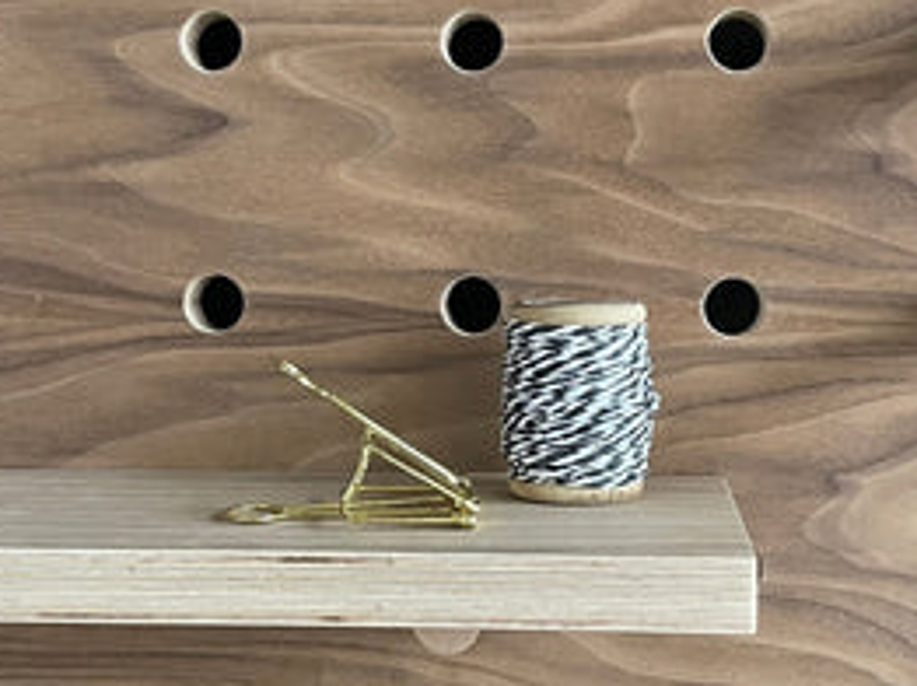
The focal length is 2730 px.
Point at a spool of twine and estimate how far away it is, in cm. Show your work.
Location: (579, 400)
Edges: (579, 302), (579, 502)
Size in pixels = 502 - 302 = 200 px
True size ≈ 4.8 cm
Distance = focal length * true size / size in pixels = 2730 * 4.8 / 200 = 65.5 cm
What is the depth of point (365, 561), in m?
0.610
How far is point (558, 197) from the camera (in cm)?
72.6
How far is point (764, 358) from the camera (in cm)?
72.5
